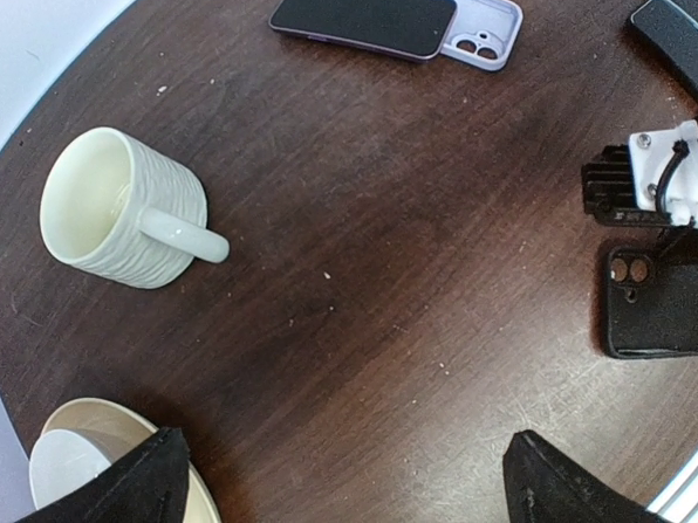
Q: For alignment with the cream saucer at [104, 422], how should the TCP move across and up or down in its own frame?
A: Left 17.9 centimetres, then down 12.6 centimetres.
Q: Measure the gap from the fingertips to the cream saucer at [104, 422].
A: 24.2 centimetres.
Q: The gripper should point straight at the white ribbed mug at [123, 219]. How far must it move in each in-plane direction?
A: Left 12.7 centimetres, then up 2.2 centimetres.
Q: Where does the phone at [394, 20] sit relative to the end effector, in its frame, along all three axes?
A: Right 3.6 centimetres, then up 14.2 centimetres, then forward 25.4 centimetres.
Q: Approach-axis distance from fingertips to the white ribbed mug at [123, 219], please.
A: 12.6 centimetres.
